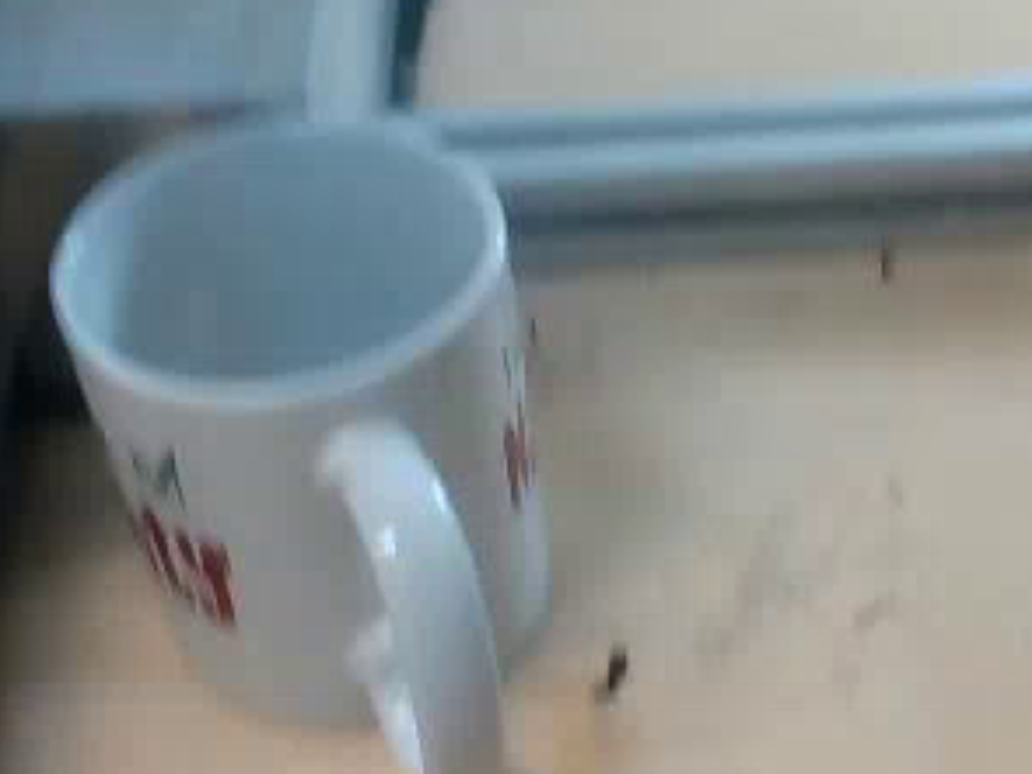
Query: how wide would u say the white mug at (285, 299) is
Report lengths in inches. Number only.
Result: 2.9
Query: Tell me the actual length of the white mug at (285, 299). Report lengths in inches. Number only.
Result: 4.5
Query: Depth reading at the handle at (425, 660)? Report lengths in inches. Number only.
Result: 14.1
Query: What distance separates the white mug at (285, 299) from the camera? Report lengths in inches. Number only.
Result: 16.7
